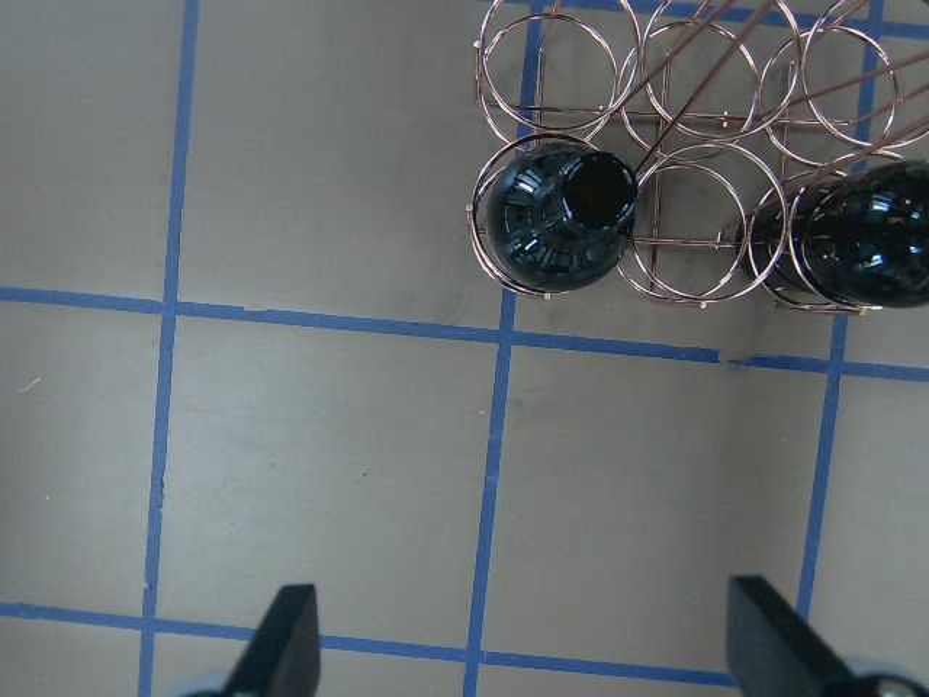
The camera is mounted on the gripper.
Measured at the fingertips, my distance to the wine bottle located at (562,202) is 5.1 inches.
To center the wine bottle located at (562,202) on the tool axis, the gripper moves 0.8 inches right and 4.0 inches up.
